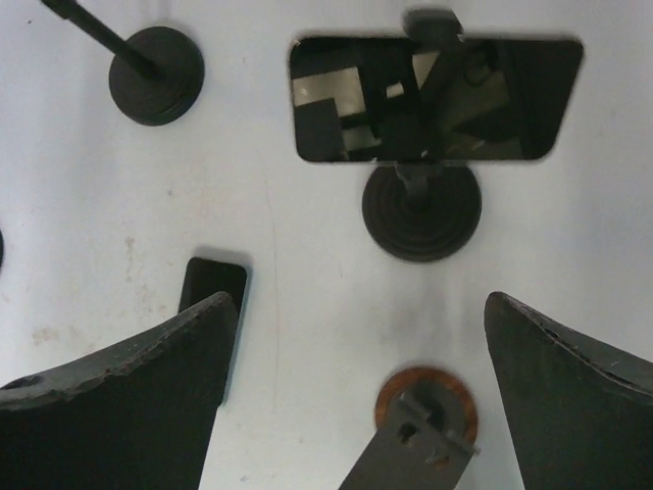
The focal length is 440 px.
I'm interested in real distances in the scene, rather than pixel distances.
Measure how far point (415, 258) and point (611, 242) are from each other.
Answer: 17.6 centimetres
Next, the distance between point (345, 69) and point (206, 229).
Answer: 30.4 centimetres
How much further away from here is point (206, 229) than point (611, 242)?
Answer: 10.3 centimetres
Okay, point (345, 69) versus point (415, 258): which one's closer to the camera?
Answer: point (345, 69)
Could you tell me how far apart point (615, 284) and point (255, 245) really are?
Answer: 34.3 centimetres
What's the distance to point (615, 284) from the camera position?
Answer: 36.9 centimetres
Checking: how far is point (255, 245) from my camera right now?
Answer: 46.1 centimetres
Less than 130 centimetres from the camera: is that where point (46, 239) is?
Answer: yes
